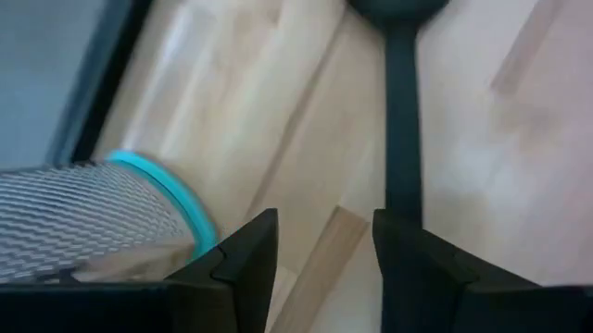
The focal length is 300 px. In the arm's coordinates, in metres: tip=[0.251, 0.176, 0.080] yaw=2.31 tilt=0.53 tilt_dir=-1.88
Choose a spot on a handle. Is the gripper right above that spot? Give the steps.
Handle: at (403, 130)
Where the gripper would land: (349, 214)
Error right in the picture ≈ 0.030 m
Error up in the picture ≈ 0.045 m
Picture right, in the arm's axes = (cos(yaw), sin(yaw)) = (cos(2.31), sin(2.31)) = (-0.674, 0.739)
Picture up, in the arm's axes = (-sin(yaw), cos(yaw)) = (-0.739, -0.674)
Move = error right * picture right + error up * picture up = 0.030 * (-0.674, 0.739) + 0.045 * (-0.739, -0.674) = (-0.053, -0.008) m
Goal = tip + move = (0.251, 0.176) + (-0.053, -0.008) = (0.198, 0.168) m
Length of the move = sqrt((-0.053)^2 + (-0.008)^2) = 0.054 m
Lined up (within 0.02 m)? 0.054 >= 0.02, so no
